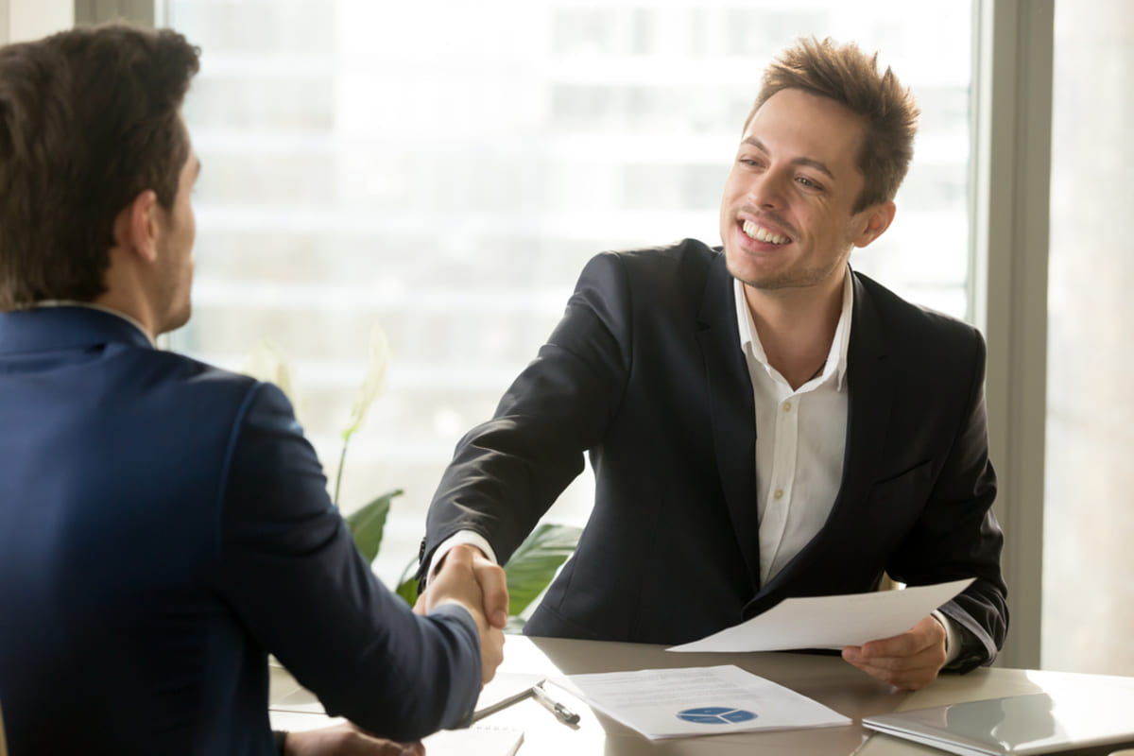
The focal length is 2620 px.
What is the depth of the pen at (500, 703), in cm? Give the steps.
Edges: (471, 718), (534, 689)
Real span parallel to the image plane ≈ 7.1 cm
Apparent span = √((534 - 471)² + (718 - 689)²) = 69 px
Distance from the camera = focal length × real span / apparent span = 2620 × 7.1 / 69 = 269.6 cm
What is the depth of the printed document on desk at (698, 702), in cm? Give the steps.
Edges: (547, 683), (850, 723)
Real span parallel to the image plane ≈ 31.3 cm
Apparent span = √((850 - 547)² + (723 - 683)²) = 306 px
Distance from the camera = focal length × real span / apparent span = 2620 × 31.3 / 306 = 268.0 cm
